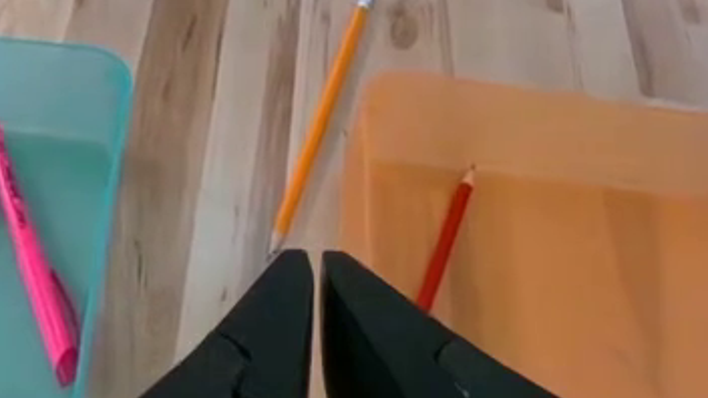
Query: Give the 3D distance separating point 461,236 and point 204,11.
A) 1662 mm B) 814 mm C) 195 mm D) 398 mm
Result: C
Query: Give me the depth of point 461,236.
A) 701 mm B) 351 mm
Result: B
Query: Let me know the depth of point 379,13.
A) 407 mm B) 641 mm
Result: A
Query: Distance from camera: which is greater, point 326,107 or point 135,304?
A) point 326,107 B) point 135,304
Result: A
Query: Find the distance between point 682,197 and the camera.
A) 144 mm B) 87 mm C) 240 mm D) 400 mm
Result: D
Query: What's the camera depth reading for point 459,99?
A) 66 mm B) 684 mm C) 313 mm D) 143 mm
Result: C
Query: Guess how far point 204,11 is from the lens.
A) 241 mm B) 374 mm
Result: B
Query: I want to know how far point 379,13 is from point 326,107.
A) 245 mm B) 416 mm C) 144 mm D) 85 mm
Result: D
